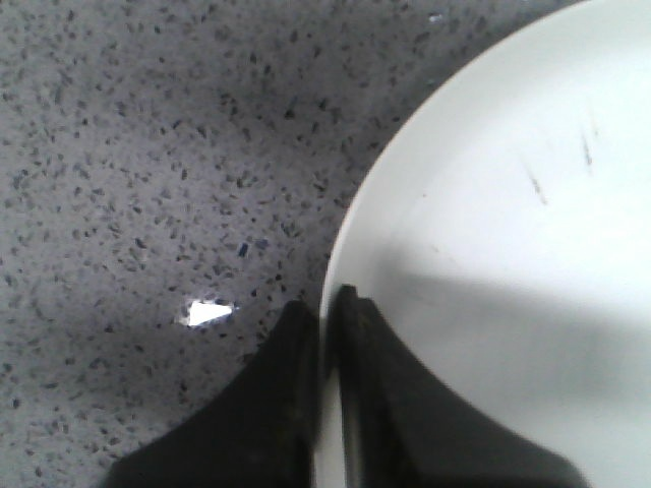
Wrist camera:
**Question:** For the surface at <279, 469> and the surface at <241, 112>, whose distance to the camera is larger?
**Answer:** The surface at <241, 112>.

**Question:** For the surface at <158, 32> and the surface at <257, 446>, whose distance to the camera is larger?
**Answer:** The surface at <158, 32>.

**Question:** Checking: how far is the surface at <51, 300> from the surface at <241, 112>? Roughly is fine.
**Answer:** About 3 inches.

